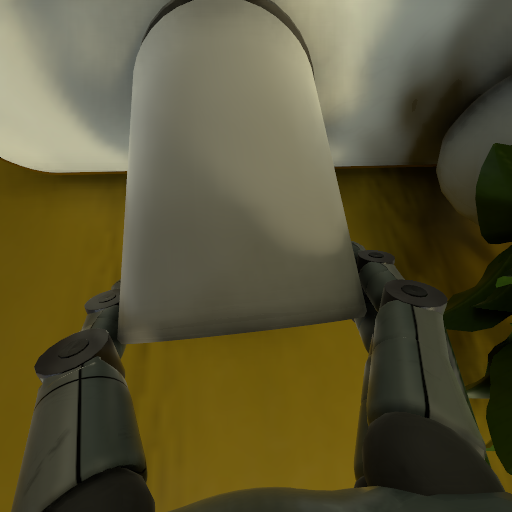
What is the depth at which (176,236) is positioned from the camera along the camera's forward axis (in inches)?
2.65

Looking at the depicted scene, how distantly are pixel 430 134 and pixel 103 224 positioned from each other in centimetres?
34.4

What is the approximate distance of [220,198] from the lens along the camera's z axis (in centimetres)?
6.8

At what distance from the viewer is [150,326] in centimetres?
6.3

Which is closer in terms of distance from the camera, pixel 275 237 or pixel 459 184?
pixel 275 237

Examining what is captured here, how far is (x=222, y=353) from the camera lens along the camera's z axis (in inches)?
7.08

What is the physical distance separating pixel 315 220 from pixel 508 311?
6.03 inches

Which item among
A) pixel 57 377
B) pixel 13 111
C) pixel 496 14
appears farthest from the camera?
pixel 13 111

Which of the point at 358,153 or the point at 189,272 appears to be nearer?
the point at 189,272

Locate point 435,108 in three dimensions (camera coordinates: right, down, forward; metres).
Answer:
(0.157, -0.129, 0.179)

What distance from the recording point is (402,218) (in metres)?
0.24

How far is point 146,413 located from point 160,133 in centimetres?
19.8

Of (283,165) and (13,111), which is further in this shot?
(13,111)

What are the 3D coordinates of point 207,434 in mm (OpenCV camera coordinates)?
(-38, 141, 161)

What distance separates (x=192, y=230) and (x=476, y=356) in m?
0.29

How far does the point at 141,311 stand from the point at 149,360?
0.14 m

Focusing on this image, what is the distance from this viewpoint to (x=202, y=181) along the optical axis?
7.1 centimetres

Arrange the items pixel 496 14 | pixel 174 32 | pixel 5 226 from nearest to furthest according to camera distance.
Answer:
pixel 174 32 → pixel 496 14 → pixel 5 226

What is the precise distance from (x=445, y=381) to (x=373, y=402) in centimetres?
1.6

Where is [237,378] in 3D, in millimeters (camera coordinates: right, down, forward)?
(-16, 105, 175)

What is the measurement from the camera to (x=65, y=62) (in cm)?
12.6

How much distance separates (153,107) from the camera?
0.293 ft

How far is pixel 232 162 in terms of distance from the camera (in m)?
0.07
